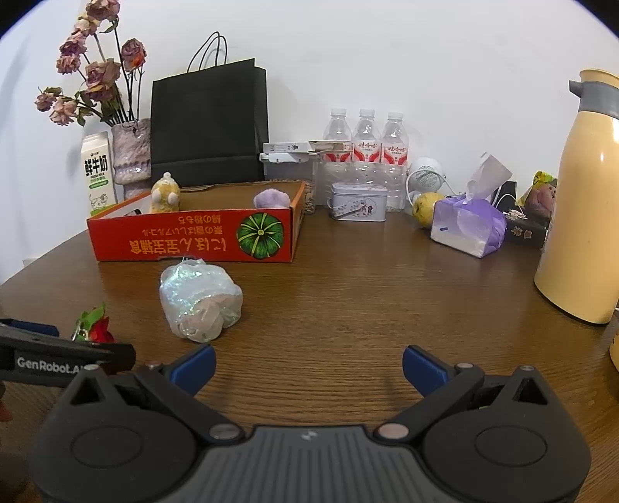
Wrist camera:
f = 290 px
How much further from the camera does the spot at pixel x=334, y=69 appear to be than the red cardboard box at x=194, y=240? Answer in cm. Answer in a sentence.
The gap is 16.5 cm.

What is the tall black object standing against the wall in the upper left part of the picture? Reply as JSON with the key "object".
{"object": "paper bag with handles"}

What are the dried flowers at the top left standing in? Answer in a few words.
In a vase

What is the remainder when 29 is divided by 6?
The remainder is 5, because 6 times 4 is 24 and 29 minus 24 is 5.

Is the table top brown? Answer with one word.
Yes

